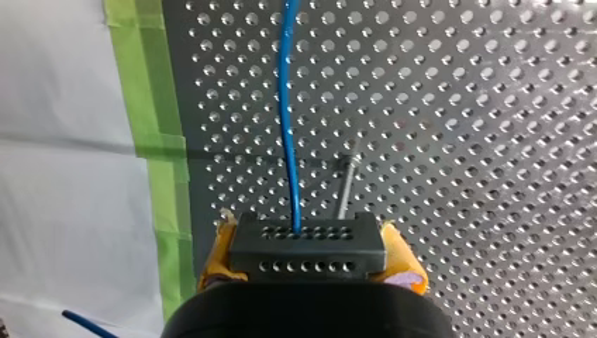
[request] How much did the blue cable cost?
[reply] The photo can't show what the blue cable cost.
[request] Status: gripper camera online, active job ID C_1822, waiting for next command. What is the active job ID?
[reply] It's C_1822.
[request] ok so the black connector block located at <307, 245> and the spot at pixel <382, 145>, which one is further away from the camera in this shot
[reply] the spot at pixel <382, 145>
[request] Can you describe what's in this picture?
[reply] A dark block with rows of holes sits in front of a grey, dimpled metallic surface, with a blue cable, a thin grey rod, green tape and a white sheet also in view.
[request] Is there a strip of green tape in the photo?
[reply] Yes, a strip of green tape runs along the left side.
